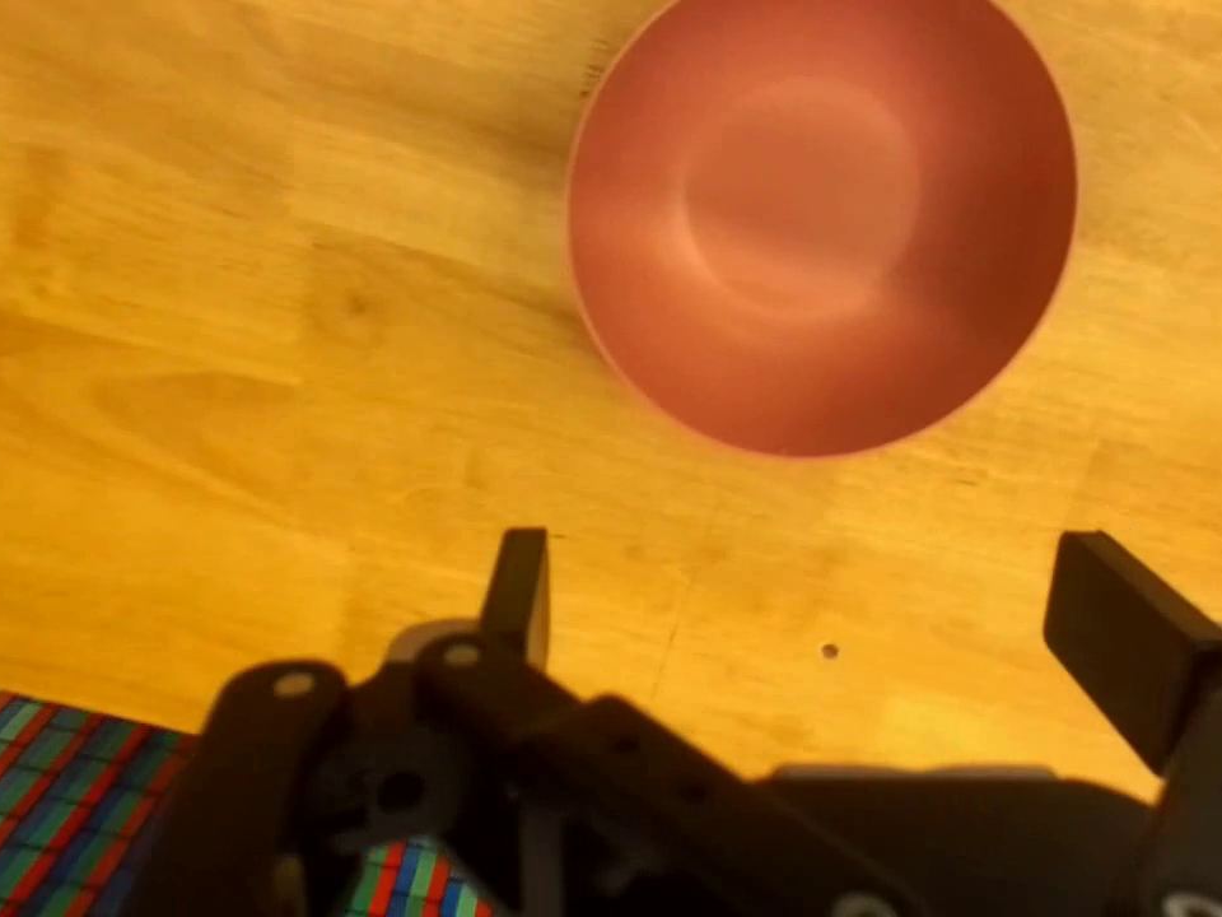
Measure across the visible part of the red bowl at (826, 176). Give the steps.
Physical size ≈ 17.8 cm
Edges: (568, 227), (1072, 227)
Size in pixels = 1072 − 568 = 504 px
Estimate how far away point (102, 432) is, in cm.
46.1
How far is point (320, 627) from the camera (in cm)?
50.5
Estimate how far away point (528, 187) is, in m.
0.405
